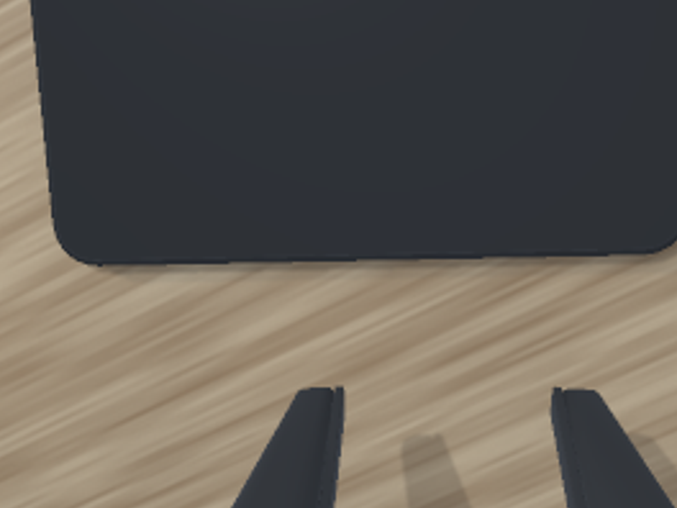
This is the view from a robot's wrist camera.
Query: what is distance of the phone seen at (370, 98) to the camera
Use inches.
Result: 7.7
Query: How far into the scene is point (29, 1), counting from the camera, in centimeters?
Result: 21.3
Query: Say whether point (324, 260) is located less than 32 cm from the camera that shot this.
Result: Yes.
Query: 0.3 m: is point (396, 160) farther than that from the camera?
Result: No.
